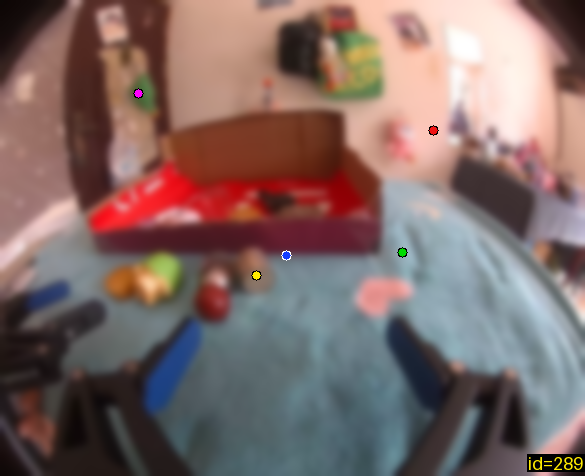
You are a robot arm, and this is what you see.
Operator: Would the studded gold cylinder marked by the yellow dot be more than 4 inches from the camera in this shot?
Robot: yes
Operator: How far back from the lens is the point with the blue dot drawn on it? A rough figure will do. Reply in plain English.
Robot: Depth: 8 inches.
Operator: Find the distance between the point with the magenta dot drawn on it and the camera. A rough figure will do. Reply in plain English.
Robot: About 28 inches from the camera.
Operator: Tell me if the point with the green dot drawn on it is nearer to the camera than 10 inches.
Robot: yes
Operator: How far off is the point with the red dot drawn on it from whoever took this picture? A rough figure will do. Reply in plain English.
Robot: The depth is 38 inches.
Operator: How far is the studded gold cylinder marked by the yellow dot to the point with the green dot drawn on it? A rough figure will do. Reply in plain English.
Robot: They're about 6 inches apart.
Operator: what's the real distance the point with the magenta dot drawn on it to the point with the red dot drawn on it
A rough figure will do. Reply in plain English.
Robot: I get 64 inches.
